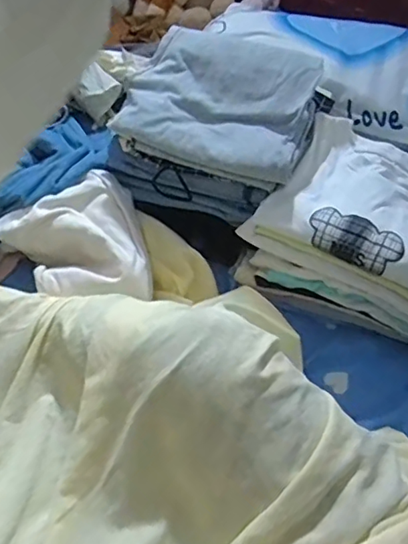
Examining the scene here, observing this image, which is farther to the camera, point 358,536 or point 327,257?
point 327,257

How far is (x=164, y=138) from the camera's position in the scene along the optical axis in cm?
70.6

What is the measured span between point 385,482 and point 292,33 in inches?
30.84

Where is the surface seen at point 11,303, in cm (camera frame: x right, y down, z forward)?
(-23.7, 3.7, 68.0)

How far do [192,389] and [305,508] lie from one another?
0.139 meters

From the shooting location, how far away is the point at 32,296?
685 mm

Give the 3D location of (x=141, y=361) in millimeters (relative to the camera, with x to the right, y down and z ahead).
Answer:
(-62, 87, 551)

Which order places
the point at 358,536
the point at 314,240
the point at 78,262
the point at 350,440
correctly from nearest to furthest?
the point at 358,536 → the point at 350,440 → the point at 314,240 → the point at 78,262

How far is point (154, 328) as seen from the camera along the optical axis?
1.835 feet

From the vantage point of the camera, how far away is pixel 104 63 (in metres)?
0.958

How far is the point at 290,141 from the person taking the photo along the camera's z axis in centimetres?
70.2

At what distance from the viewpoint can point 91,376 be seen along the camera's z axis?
0.583 metres

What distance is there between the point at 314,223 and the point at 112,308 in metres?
0.264

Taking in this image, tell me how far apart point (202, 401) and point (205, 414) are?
0.011 metres

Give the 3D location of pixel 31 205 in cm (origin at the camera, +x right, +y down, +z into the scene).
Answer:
(-23.1, -9.0, 72.6)

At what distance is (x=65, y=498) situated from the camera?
0.554m

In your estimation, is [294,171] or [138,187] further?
[138,187]

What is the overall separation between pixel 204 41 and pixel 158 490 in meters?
0.576

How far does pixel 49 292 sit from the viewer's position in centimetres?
70.8

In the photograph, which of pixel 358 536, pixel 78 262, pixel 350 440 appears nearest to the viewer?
pixel 358 536

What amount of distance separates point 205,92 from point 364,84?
0.337m

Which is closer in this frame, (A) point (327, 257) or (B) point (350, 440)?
(B) point (350, 440)

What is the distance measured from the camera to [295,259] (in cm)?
70.0
